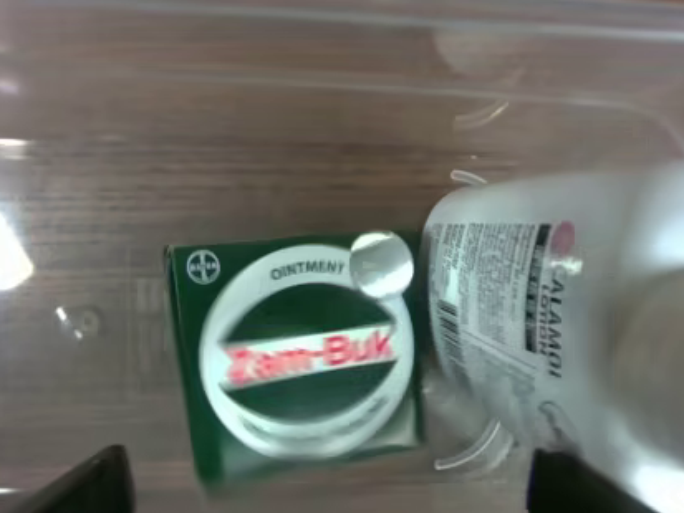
Q1. If this photo were printed as a transparency, would the container located at x=148, y=115 appear on the right or left when viewed face-up?
A1. left

Q2. To push the container located at x=148, y=115 off the nearer of the photo's left and right edges, which side of it do I poke, left or right?
A2. right

